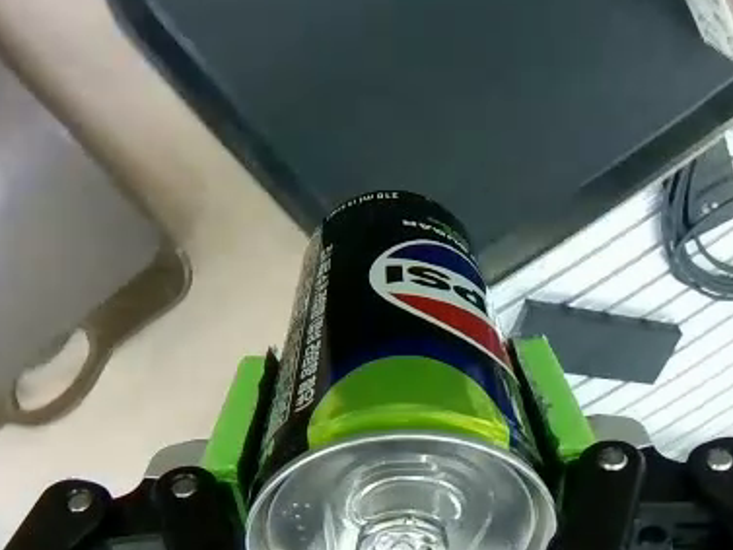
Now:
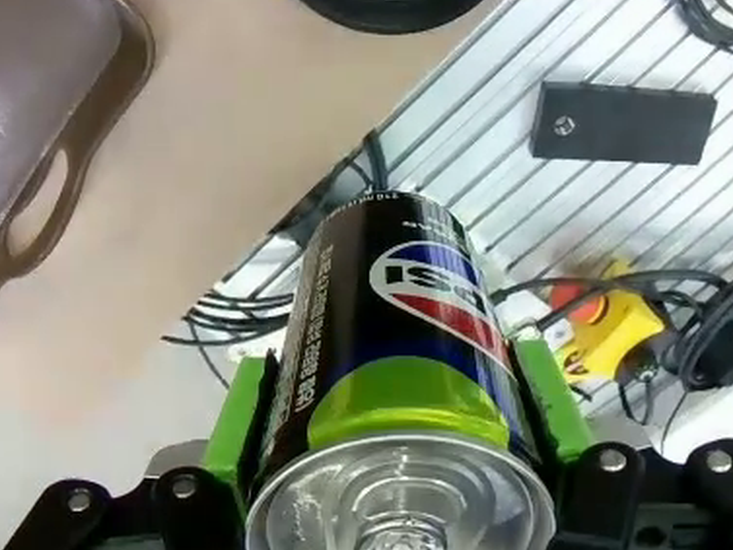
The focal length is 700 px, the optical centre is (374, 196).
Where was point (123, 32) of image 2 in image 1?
[160, 247]
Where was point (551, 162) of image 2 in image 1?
hidden
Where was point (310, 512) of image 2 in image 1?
moved
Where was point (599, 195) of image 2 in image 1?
hidden
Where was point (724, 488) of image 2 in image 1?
on the gripper
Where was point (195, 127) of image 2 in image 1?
[211, 336]
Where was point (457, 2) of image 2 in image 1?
hidden
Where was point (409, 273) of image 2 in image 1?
on the gripper
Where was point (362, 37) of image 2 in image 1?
hidden
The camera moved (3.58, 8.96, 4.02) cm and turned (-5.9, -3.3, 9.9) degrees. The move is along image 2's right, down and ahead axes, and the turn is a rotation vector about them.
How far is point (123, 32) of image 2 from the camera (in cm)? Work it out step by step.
In image 1: (160, 247)
Lens distortion: too large to triangulate
Depth by eye: about 32.8 cm
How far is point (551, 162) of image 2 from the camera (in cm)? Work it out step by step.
In image 1: hidden, so can't triangulate
Depth by eye: about 56.1 cm
